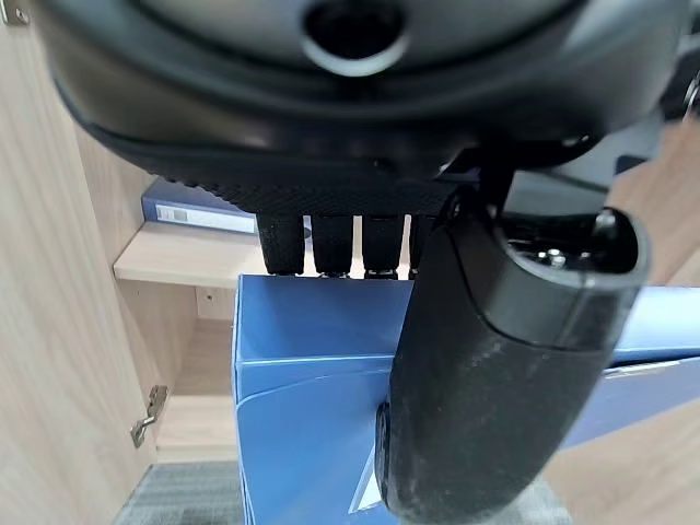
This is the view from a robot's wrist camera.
Input: What's the camera's distance to the spot at pixel (338, 259) (millimeters)?
Output: 133
Input: If I'm looking through this camera, how far away is the spot at pixel (71, 278) (millimeters)?
Output: 327
Input: By how much does the camera's distance to the spot at pixel (25, 422) exceed its distance to the spot at pixel (550, 106) (millimeters)?
Output: 265
Input: Does the camera see the spot at pixel (21, 249) from a shorter distance than the spot at pixel (221, 193)? (Y/N)
Output: N
Input: If you stretched a string from the spot at pixel (25, 422) straight to the spot at pixel (221, 193), how long would it be (millimeters)?
Output: 406
